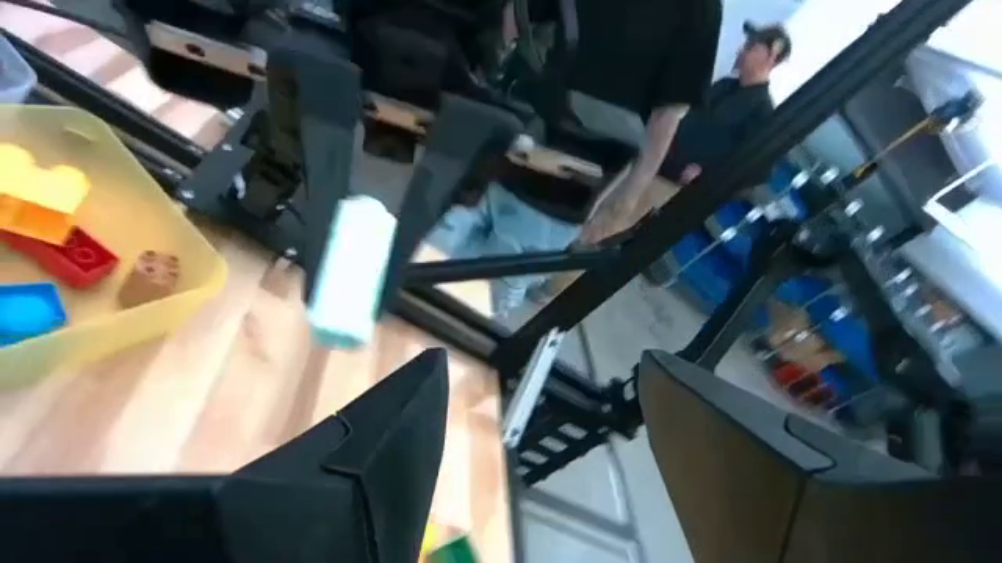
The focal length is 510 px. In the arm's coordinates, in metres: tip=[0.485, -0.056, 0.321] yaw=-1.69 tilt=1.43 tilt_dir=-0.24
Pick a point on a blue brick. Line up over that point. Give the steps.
Blue brick: at (28, 310)
Going straight down, the gripper lands: below the image
Gap right in the image ≈ -0.163 m
Gap up in the image ≈ 0.161 m
Image right, in the arm's axes = (cos(yaw), sin(yaw)) = (cos(-1.69), sin(-1.69)) = (-0.119, -0.993)
Image up, in the arm's axes = (-sin(yaw), cos(yaw)) = (0.993, -0.119)
Move = gap right * image right + gap up * image up = -0.163 * (-0.119, -0.993) + 0.161 * (0.993, -0.119) = (0.179, 0.143) m
New position = tip + move = (0.485, -0.056) + (0.179, 0.143) = (0.664, 0.087) m
Length of the move = sqrt(0.179^2 + 0.143^2) = 0.229 m
Lined up before the move (within 0.02 m)? 0.229 >= 0.02, so no
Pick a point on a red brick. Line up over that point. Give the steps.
Red brick: at (86, 255)
Going straight down, the gripper lands: below the image
Gap right in the image ≈ -0.183 m
Gap up in the image ≈ 0.252 m
Image right, in the arm's axes = (cos(yaw), sin(yaw)) = (cos(-1.69), sin(-1.69)) = (-0.119, -0.993)
Image up, in the arm's axes = (-sin(yaw), cos(yaw)) = (0.993, -0.119)
Move = gap right * image right + gap up * image up = -0.183 * (-0.119, -0.993) + 0.252 * (0.993, -0.119) = (0.272, 0.152) m
New position = tip + move = (0.485, -0.056) + (0.272, 0.152) = (0.757, 0.096) m
Length of the move = sqrt(0.272^2 + 0.152^2) = 0.312 m
Lined up before the move (within 0.02 m)? 0.312 >= 0.02, so no
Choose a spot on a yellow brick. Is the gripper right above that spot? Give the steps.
Yellow brick: at (44, 177)
Going straight down, the gripper lands: below the image
Gap right in the image ≈ -0.227 m
Gap up in the image ≈ 0.257 m
Image right, in the arm's axes = (cos(yaw), sin(yaw)) = (cos(-1.69), sin(-1.69)) = (-0.119, -0.993)
Image up, in the arm's axes = (-sin(yaw), cos(yaw)) = (0.993, -0.119)
Move = gap right * image right + gap up * image up = -0.227 * (-0.119, -0.993) + 0.257 * (0.993, -0.119) = (0.282, 0.195) m
New position = tip + move = (0.485, -0.056) + (0.282, 0.195) = (0.767, 0.139) m
Length of the move = sqrt(0.282^2 + 0.195^2) = 0.343 m
Lined up (within 0.02 m)? 0.343 >= 0.02, so no
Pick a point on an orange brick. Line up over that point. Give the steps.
Orange brick: at (33, 218)
Going straight down, the gripper lands: below the image
Gap right in the image ≈ -0.213 m
Gap up in the image ≈ 0.235 m
Image right, in the arm's axes = (cos(yaw), sin(yaw)) = (cos(-1.69), sin(-1.69)) = (-0.119, -0.993)
Image up, in the arm's axes = (-sin(yaw), cos(yaw)) = (0.993, -0.119)
Move = gap right * image right + gap up * image up = -0.213 * (-0.119, -0.993) + 0.235 * (0.993, -0.119) = (0.259, 0.184) m
New position = tip + move = (0.485, -0.056) + (0.259, 0.184) = (0.744, 0.128) m
Length of the move = sqrt(0.259^2 + 0.184^2) = 0.318 m
Lined up before the move (within 0.02 m)? 0.318 >= 0.02, so no
